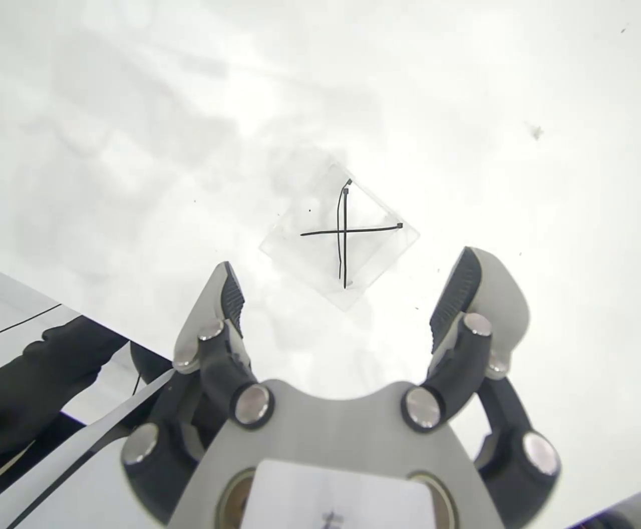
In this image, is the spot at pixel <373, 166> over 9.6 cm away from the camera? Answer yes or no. yes
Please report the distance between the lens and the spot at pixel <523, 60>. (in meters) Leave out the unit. 0.172
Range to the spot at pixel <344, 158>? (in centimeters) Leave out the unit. 19.6
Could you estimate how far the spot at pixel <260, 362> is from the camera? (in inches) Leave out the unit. 10.4
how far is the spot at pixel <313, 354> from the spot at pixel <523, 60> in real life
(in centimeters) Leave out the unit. 33.0
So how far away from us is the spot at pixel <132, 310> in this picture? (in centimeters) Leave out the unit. 24.5
